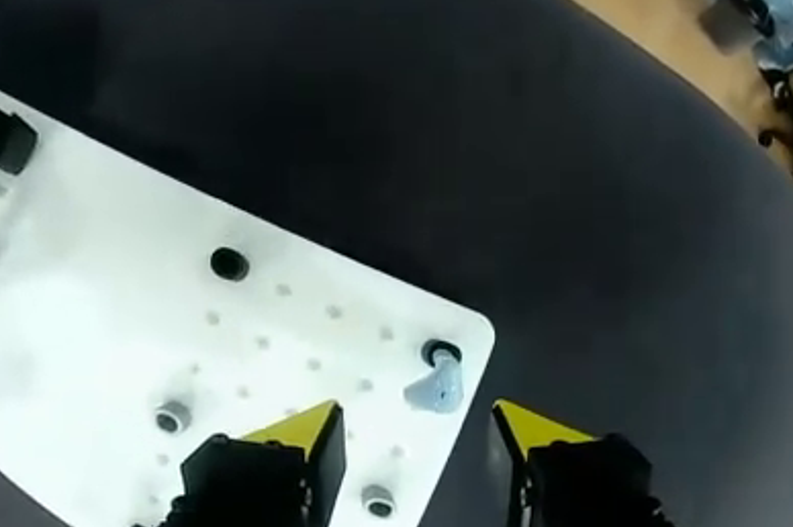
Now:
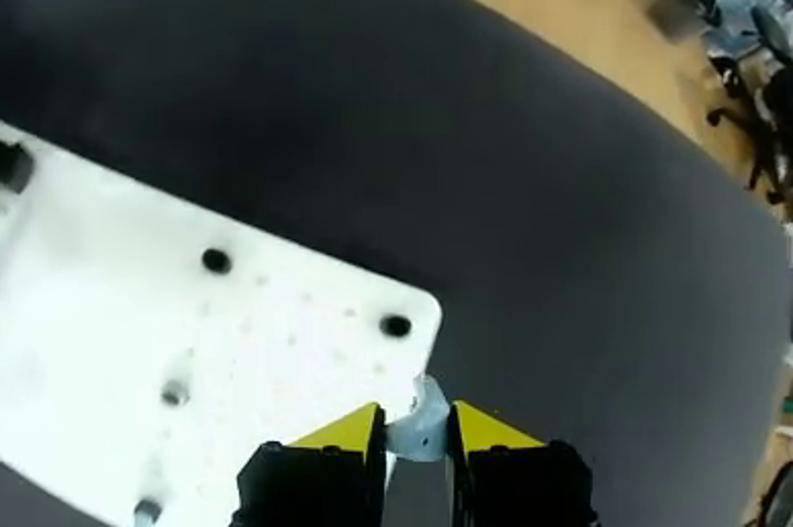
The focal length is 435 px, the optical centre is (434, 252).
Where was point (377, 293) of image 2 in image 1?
[419, 312]
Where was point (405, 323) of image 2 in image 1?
[452, 351]
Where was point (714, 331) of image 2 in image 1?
[774, 365]
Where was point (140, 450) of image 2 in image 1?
[137, 469]
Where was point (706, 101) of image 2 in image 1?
[755, 120]
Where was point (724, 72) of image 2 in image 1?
[775, 85]
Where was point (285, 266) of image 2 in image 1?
[311, 274]
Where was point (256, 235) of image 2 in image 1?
[279, 236]
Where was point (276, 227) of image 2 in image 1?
[303, 228]
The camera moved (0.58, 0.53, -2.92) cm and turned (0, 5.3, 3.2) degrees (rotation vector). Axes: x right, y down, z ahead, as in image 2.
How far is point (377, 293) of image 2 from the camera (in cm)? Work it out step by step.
Match in image 1: (419, 312)
Lens distortion: small
Without the rotation = (419, 312) rotated by (0, -5.3, -3.2) degrees = (382, 314)
Disparity in y = 314 − 293 = 21 px
Pixels from centre = 314 − 252 = 62 px
Depth = (focal length × move down − pixels from centre × move ahead) / disparity = (435 × 0.53 − 62 × (-2.92)) / 21 = (230.55 − (-181.04)) / 21 = 411.59 / 21 = 19.6 cm
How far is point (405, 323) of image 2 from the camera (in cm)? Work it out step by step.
Match in image 1: (452, 351)
Lens distortion: small
Without the rotation = (452, 351) rotated by (0, -5.3, -3.2) degrees = (417, 351)
Disparity in y = 351 − 323 = 28 px
Pixels from centre = 351 − 252 = 99 px
Depth = (focal length × move down − pixels from centre × move ahead) / disparity = (435 × 0.53 − 99 × (-2.92)) / 28 = (230.55 − (-289.08)) / 28 = 519.63 / 28 = 18.6 cm
